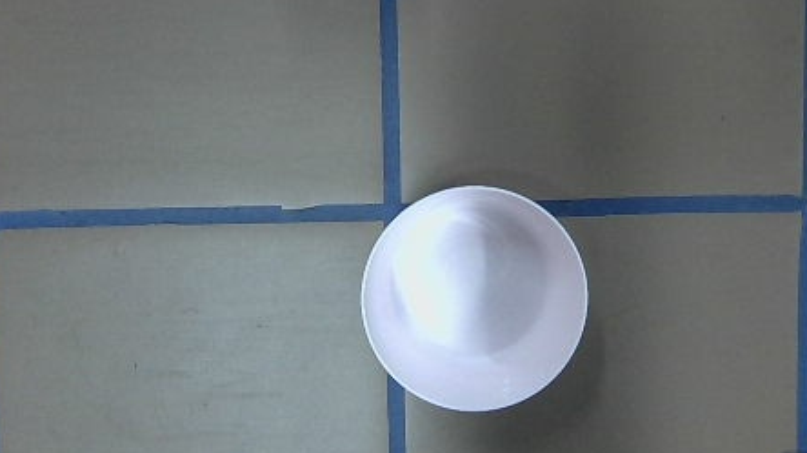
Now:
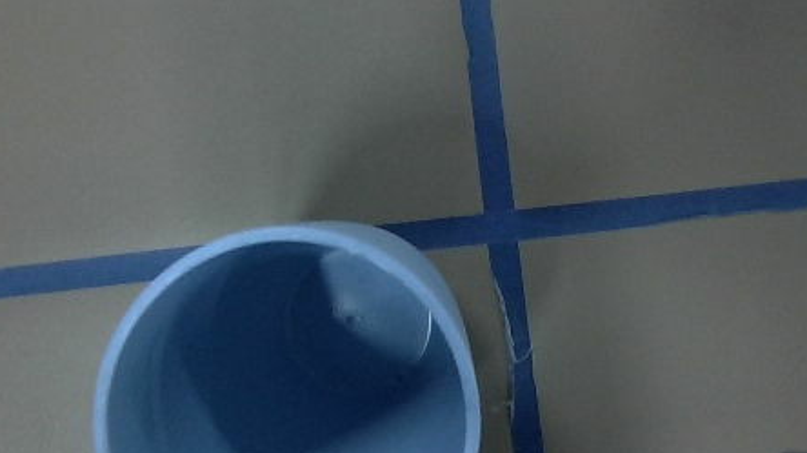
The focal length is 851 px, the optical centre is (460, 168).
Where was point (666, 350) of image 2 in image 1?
out of view
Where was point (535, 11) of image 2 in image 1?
out of view
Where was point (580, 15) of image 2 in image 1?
out of view
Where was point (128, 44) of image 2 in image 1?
out of view
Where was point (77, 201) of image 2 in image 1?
out of view
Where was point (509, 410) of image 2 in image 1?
out of view
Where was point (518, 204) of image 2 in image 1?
out of view
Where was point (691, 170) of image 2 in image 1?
out of view
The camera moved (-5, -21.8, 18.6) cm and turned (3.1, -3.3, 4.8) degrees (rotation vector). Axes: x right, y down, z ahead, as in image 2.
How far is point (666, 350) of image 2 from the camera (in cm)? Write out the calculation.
Same point in image 1: out of view, so can't triangulate
Depth: about 28.4 cm
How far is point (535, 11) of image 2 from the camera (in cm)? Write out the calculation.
Same point in image 1: out of view, so can't triangulate
Depth: about 27.8 cm
